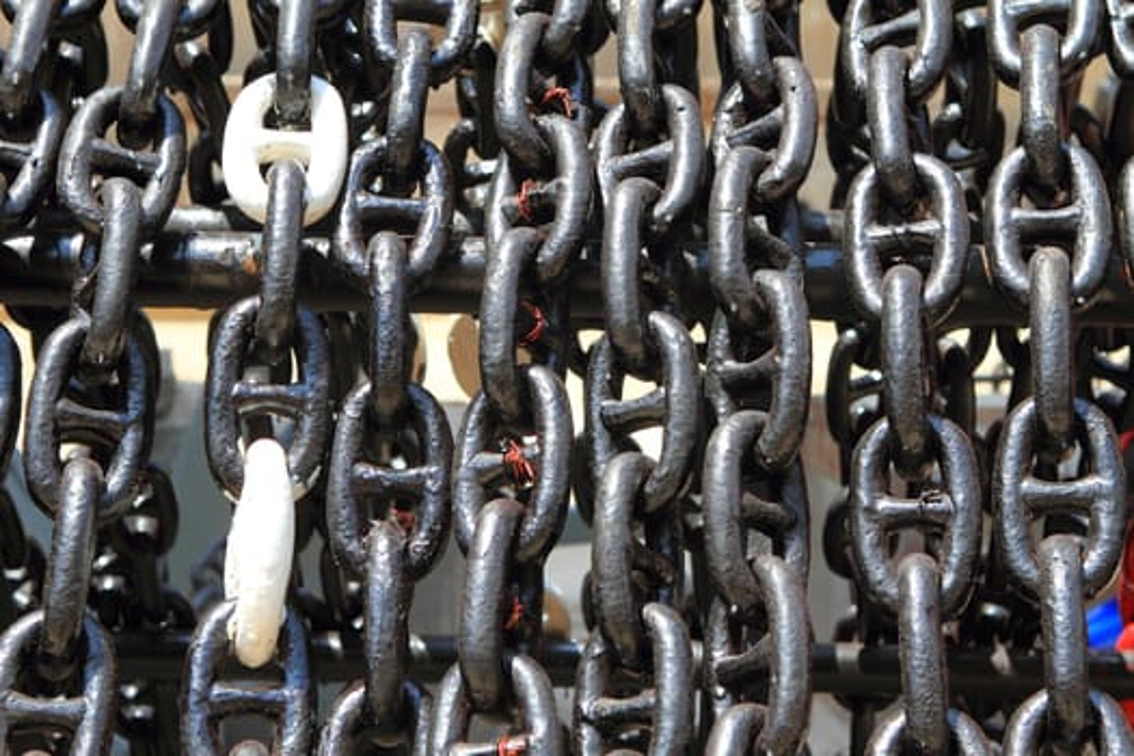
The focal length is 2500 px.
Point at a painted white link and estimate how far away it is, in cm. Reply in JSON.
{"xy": [260, 554], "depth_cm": 170.3}
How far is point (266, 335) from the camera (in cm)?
172.9
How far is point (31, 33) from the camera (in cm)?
183.1
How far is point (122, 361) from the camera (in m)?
1.77
